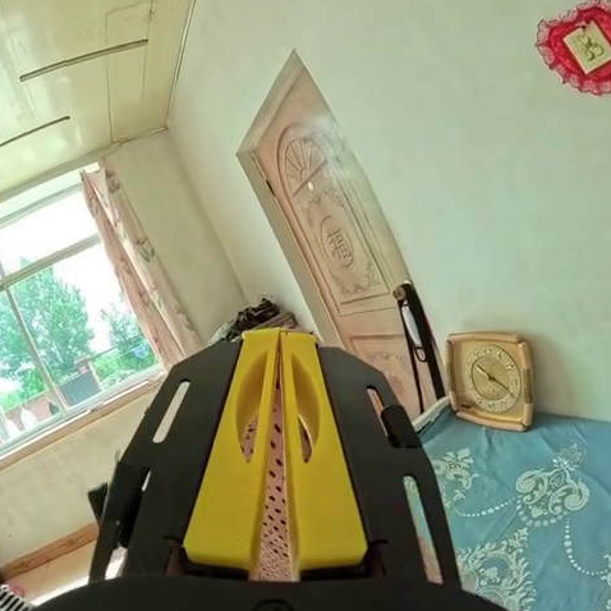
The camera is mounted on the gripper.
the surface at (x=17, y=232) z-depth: 2.74m.
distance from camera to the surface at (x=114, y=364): 2.92m.
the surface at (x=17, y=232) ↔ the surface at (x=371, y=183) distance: 3.31m.
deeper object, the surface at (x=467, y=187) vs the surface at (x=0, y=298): The surface at (x=0, y=298).
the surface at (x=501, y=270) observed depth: 1.13m.
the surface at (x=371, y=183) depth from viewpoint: 1.49m.
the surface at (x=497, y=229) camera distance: 1.09m.
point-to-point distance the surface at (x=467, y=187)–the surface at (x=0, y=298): 3.72m.
